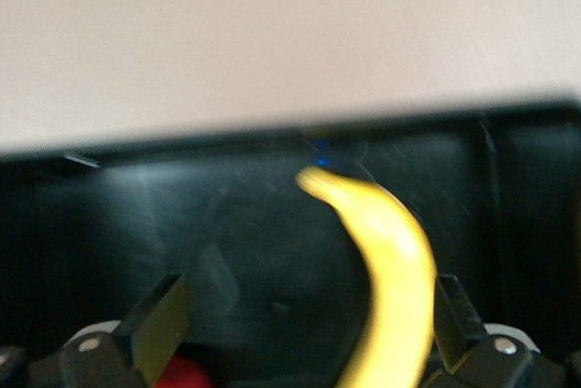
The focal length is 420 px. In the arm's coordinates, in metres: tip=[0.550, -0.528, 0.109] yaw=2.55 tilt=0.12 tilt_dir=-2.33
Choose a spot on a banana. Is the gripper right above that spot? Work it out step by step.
Banana: at (388, 361)
Where the gripper would land: (318, 241)
Offset right in the image ~ 0.036 m
Offset up in the image ~ -0.048 m
Image right, in the arm's axes = (cos(yaw), sin(yaw)) = (cos(2.55), sin(2.55)) = (-0.830, 0.558)
Image up, in the arm's axes = (-sin(yaw), cos(yaw)) = (-0.558, -0.830)
Move = offset right * image right + offset up * image up = 0.036 * (-0.830, 0.558) + (-0.048) * (-0.558, -0.830) = (-0.003, 0.060) m
Target = tip + move = (0.550, -0.528) + (-0.003, 0.060) = (0.547, -0.468) m
Distance to move = sqrt((-0.003)**2 + 0.060**2) = 0.060 m
Lined up (within 0.02 m)? 0.060 >= 0.02, so no
